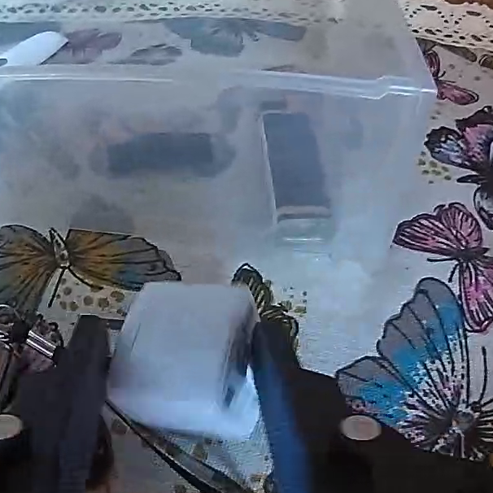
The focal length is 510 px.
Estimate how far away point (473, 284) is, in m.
0.153
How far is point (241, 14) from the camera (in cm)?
30.9
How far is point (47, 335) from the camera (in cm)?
15.7
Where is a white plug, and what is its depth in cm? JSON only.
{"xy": [185, 371], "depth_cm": 10.9}
